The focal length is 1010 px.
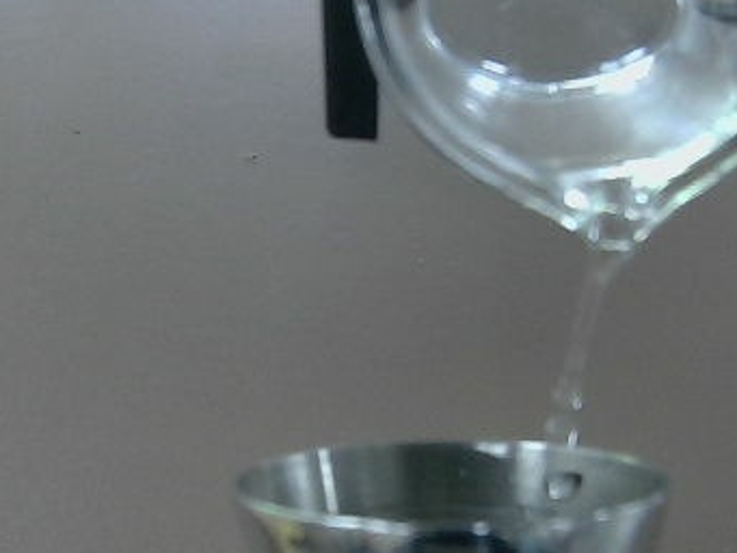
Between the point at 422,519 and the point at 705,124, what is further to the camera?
the point at 422,519

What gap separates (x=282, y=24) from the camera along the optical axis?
0.61m

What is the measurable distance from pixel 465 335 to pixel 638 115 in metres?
0.28

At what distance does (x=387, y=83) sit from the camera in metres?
0.12

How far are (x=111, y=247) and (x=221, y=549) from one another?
17.1 cm

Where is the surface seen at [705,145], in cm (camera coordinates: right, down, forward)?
(4.1, -1.6, 12.4)

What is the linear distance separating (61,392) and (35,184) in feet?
0.47

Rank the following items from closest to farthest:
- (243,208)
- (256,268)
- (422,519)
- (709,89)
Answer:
(709,89)
(422,519)
(256,268)
(243,208)

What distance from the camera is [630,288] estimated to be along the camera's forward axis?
42.2cm

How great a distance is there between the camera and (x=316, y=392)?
37.6 centimetres

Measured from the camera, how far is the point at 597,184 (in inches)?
4.96

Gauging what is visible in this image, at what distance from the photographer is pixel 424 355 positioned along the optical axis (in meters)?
0.39

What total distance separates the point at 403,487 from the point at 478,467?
1.2 cm

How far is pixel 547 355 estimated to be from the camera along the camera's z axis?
0.39 m

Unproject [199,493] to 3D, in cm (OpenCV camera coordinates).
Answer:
(-5.7, 7.4, 33.9)

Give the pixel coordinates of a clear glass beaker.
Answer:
(606,11)

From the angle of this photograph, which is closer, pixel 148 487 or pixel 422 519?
pixel 422 519

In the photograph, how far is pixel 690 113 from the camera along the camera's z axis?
123mm
